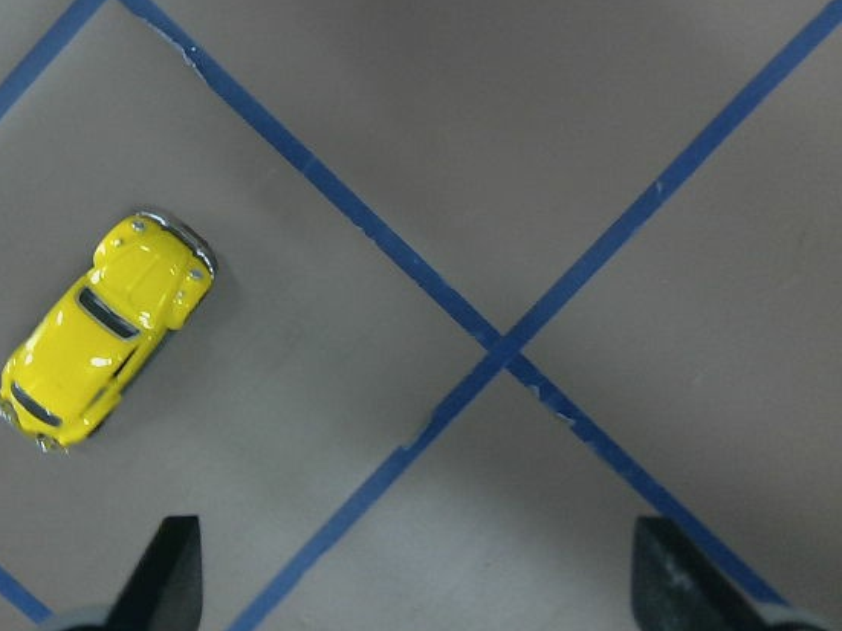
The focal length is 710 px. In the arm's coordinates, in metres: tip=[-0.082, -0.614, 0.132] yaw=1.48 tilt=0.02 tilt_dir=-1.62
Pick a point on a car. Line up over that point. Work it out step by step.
Car: pixel (107, 330)
Where the gripper would land: (393, 381)
Gap right in the image: about -0.115 m
Gap up in the image: about 0.025 m
Image right, in the arm's axes = (cos(yaw), sin(yaw)) = (cos(1.48), sin(1.48)) = (0.091, 0.996)
Image up, in the arm's axes = (-sin(yaw), cos(yaw)) = (-0.996, 0.091)
Move = gap right * image right + gap up * image up = -0.115 * (0.091, 0.996) + 0.025 * (-0.996, 0.091) = (-0.035, -0.112) m
Target = tip + move = (-0.082, -0.614) + (-0.035, -0.112) = (-0.117, -0.726) m
Length of the move = sqrt((-0.035)^2 + (-0.112)^2) = 0.117 m
Already lined up (within 0.02 m)? 0.117 >= 0.02, so no
